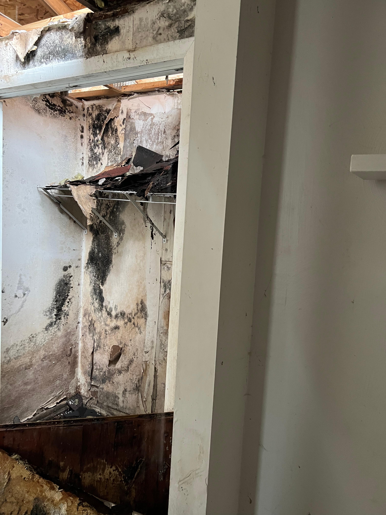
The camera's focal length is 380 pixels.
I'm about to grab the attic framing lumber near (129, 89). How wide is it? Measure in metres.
0.075 metres

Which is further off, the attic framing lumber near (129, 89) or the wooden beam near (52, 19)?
The attic framing lumber

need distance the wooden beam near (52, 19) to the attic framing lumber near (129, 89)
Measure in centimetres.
91.5 centimetres

